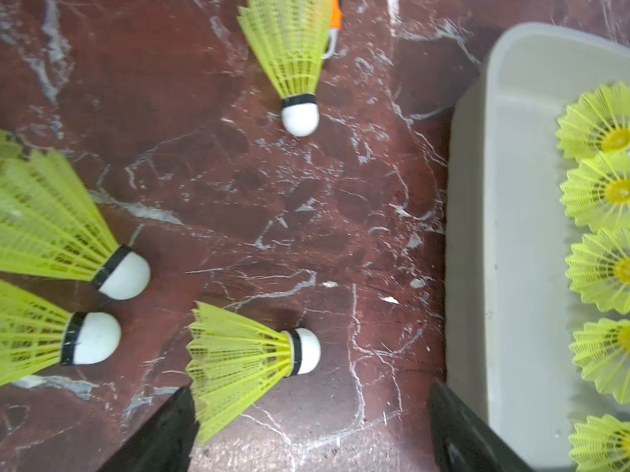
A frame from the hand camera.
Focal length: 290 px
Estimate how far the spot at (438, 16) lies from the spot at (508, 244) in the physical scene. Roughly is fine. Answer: 8 inches.
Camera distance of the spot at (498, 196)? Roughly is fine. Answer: 10 inches.
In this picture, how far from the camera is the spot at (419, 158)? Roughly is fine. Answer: 10 inches.
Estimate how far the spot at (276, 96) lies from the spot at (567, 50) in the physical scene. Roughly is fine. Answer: 9 inches.
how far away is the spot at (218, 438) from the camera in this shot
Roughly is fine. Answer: 7 inches.
